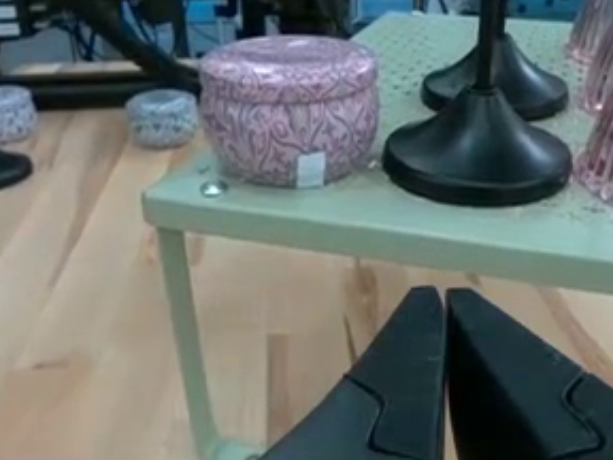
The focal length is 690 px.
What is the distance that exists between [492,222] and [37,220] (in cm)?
40.8

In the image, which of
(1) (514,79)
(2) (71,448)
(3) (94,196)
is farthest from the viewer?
(3) (94,196)

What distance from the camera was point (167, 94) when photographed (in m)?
0.649

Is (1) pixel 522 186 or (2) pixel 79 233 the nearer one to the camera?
(1) pixel 522 186

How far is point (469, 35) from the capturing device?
42.6 centimetres

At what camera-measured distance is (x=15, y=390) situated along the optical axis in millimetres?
369

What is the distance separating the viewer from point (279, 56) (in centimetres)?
23.3

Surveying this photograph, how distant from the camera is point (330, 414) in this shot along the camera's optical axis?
2.71 inches

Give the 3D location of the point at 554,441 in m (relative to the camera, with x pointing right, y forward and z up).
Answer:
(0.023, 0.062, -0.019)

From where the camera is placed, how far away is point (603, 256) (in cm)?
19.1

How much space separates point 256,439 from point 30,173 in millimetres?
376

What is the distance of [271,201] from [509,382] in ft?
0.536

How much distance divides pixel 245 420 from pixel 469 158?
180mm

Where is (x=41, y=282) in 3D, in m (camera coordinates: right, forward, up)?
(-0.163, 0.457, -0.032)

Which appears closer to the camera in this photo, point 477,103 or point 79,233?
point 477,103

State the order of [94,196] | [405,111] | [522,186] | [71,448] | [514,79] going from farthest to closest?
1. [94,196]
2. [71,448]
3. [405,111]
4. [514,79]
5. [522,186]

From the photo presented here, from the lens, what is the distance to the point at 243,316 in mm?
411

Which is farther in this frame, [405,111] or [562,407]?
[405,111]

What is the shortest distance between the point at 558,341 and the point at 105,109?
0.544 metres

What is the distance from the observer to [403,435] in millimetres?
63

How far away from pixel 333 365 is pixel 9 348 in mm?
176

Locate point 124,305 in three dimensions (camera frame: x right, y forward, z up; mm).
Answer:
(-105, 428, -44)

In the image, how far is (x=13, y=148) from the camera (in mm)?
661
